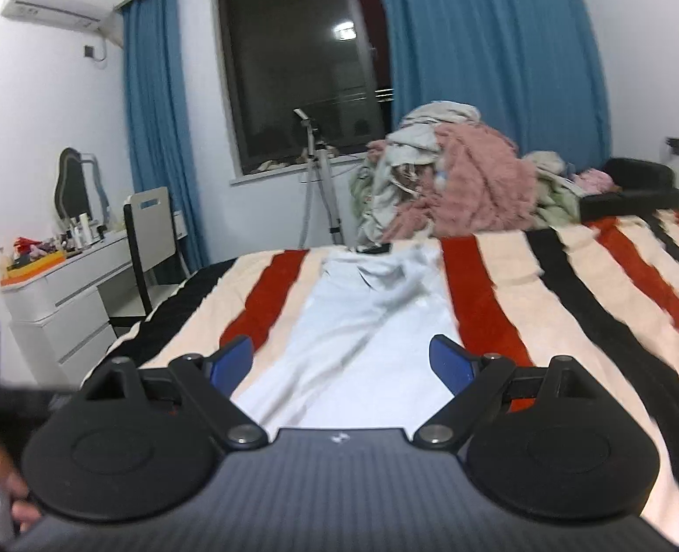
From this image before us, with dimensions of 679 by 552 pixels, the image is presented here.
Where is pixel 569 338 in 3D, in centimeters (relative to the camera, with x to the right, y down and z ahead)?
(32.6, 9.4, 37.5)

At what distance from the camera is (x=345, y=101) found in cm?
172.8

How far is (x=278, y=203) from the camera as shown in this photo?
1879 mm

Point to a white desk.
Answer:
(60,293)

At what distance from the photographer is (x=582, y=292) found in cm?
46.2

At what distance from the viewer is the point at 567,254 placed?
1.863 ft

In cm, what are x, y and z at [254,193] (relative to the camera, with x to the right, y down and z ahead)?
(-51.4, -49.4, 188.1)

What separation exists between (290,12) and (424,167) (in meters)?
1.390

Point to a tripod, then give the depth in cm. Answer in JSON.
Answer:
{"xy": [319, 183], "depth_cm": 162.3}

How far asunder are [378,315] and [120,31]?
2.566 meters

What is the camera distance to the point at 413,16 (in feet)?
4.310

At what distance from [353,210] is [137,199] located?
1077 mm

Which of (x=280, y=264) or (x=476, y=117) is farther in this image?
(x=476, y=117)

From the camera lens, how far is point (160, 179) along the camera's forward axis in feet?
5.871

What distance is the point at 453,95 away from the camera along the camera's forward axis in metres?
1.476

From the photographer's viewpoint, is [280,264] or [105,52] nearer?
[280,264]

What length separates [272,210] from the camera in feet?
6.221

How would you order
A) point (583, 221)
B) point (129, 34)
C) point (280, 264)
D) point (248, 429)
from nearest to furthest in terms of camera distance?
point (248, 429)
point (280, 264)
point (583, 221)
point (129, 34)

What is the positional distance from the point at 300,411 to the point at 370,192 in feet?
4.384
